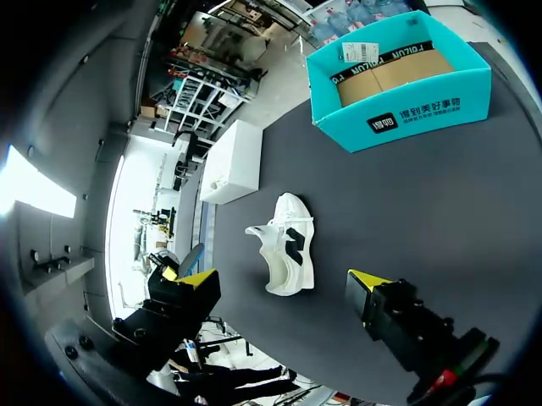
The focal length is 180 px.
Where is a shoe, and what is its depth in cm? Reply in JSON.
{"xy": [286, 236], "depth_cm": 44.5}
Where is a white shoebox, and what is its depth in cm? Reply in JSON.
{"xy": [232, 165], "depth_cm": 64.3}
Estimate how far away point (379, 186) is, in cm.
35.8
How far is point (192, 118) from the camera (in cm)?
416.2
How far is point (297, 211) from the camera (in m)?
0.478
